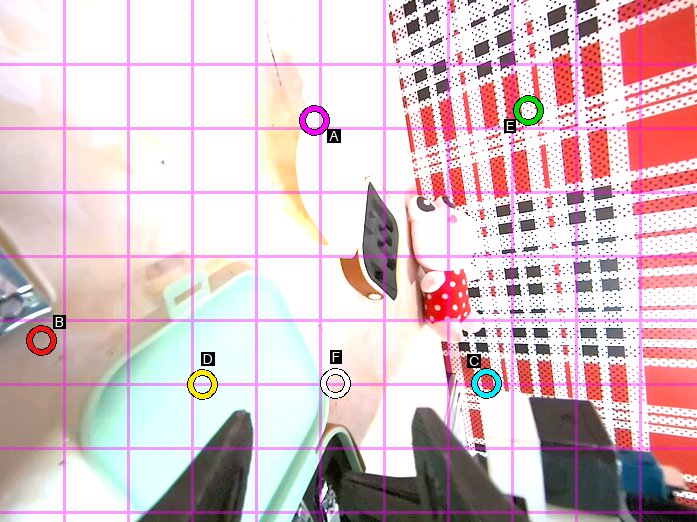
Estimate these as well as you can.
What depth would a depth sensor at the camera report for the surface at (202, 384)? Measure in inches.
5.1
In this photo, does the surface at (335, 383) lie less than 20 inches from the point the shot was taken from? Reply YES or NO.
YES
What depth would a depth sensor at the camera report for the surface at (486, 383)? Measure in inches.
24.6
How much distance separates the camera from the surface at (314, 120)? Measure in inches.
6.5
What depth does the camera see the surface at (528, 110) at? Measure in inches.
19.4
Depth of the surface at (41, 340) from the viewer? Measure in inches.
3.3
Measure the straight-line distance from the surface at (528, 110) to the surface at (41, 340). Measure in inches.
24.2
